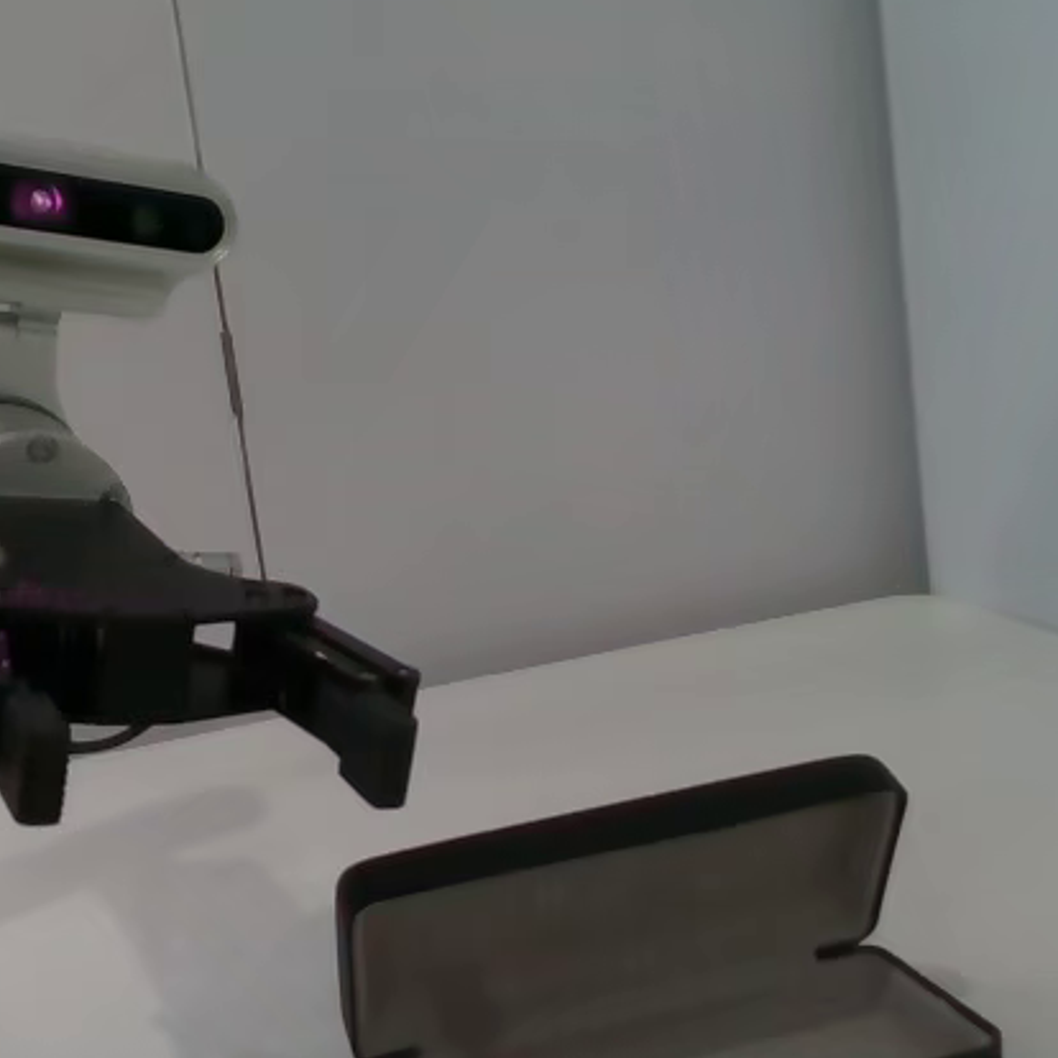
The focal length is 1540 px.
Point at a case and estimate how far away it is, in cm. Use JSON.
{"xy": [647, 959], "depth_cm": 42.7}
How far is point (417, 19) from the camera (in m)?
0.73
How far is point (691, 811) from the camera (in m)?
0.41
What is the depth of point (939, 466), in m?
0.80
